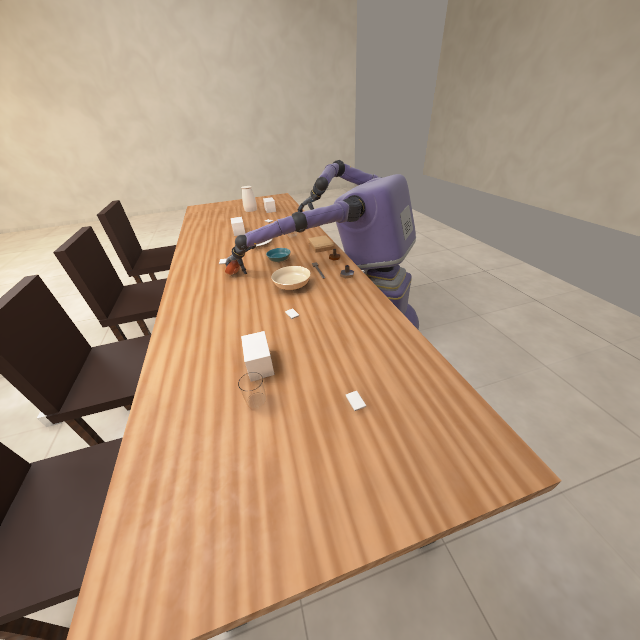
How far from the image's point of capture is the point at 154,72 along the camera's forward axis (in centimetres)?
433.3

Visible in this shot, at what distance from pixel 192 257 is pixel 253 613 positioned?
1.68 m

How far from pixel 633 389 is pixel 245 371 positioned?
2240mm

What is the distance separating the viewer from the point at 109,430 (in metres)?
1.65

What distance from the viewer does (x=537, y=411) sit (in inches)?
62.74

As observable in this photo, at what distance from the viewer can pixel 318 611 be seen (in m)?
1.01

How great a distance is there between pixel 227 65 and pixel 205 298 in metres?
5.17

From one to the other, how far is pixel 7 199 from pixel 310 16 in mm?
5752

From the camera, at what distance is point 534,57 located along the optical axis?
4.00 meters

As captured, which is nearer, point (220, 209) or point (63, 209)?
point (220, 209)

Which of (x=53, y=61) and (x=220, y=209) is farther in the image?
(x=53, y=61)

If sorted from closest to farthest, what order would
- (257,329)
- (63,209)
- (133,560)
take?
1. (133,560)
2. (257,329)
3. (63,209)

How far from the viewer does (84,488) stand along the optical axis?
3.053 feet

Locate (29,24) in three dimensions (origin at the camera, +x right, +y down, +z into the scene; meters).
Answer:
(-3.851, -3.918, 3.746)

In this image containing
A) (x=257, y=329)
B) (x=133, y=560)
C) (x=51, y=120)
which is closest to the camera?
(x=133, y=560)

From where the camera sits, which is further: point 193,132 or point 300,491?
point 193,132

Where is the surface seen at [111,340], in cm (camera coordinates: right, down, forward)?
(-171.8, 16.9, 232.8)

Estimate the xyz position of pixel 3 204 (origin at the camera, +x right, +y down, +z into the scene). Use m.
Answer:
(-5.241, -1.912, 4.679)

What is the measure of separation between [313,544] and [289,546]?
0.158 feet

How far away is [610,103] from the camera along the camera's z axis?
334.2cm

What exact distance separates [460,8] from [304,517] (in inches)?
302.07

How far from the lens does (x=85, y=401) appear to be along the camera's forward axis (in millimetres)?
1221

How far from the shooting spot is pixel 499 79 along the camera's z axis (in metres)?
4.54
